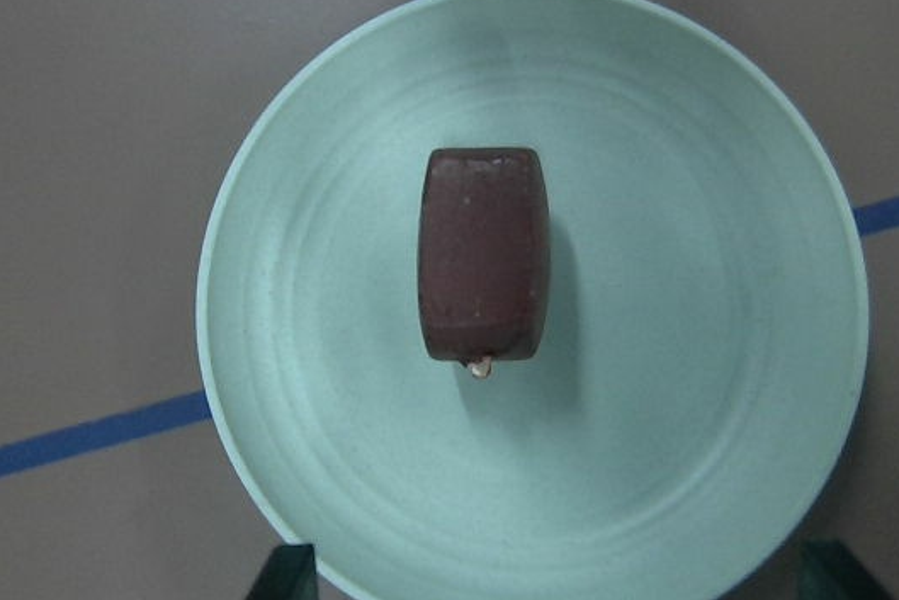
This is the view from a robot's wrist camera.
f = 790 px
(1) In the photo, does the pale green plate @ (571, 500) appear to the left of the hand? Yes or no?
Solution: No.
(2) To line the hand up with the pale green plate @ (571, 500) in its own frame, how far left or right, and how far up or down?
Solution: 13 millimeters to the right, 20 millimeters down.
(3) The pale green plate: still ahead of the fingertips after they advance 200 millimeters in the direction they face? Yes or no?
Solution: No.
